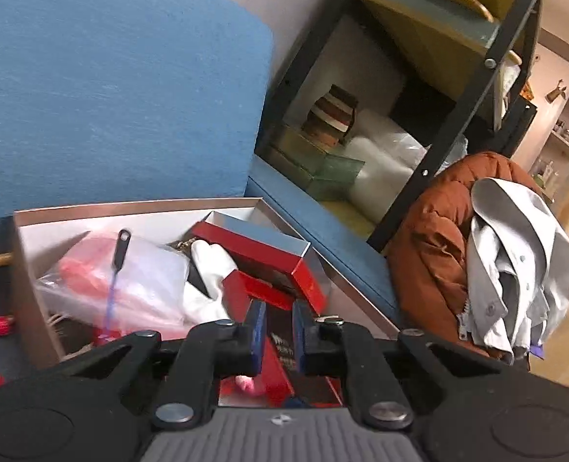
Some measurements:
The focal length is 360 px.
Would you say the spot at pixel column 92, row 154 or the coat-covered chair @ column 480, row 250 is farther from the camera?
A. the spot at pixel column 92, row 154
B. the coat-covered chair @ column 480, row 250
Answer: B
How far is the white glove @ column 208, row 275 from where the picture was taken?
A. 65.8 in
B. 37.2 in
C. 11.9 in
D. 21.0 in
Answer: C
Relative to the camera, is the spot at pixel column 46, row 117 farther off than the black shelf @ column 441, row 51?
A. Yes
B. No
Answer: B
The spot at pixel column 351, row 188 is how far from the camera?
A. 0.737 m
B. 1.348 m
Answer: A
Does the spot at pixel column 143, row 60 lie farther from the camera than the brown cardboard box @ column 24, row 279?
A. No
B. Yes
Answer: B
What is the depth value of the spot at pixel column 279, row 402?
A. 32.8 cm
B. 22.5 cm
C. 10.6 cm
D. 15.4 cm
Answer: B
